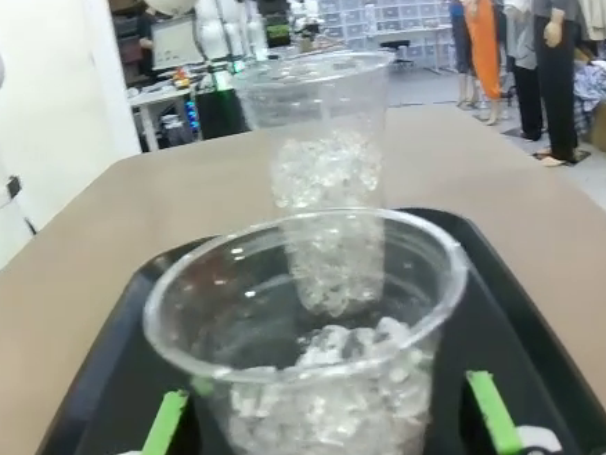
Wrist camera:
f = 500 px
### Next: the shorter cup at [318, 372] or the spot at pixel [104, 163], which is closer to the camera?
The shorter cup at [318, 372]

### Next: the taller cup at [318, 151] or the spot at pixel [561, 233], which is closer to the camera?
The taller cup at [318, 151]

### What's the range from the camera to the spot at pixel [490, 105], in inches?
Roughly 151.5 in

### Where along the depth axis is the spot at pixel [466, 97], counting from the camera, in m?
Roughly 4.345 m

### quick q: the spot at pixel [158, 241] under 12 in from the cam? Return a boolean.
False

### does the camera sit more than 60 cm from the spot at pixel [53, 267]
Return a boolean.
False

